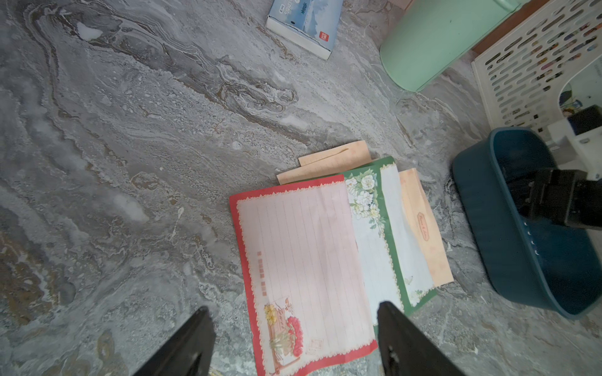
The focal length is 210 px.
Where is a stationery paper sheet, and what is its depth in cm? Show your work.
Pixel: (312, 331)
Edges: (245, 289), (361, 267)
Apparent size = sqrt((361 - 245)^2 + (289 - 267)^2) = 118 px
Real size: about 12.2 cm
Depth = focal length * real size / apparent size = 210 * 12.2 / 118 = 21.7 cm
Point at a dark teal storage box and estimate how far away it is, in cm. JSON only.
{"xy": [542, 284], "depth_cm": 24.7}
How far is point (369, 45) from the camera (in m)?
0.359
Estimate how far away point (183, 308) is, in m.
0.183
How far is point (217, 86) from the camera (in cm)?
24.7
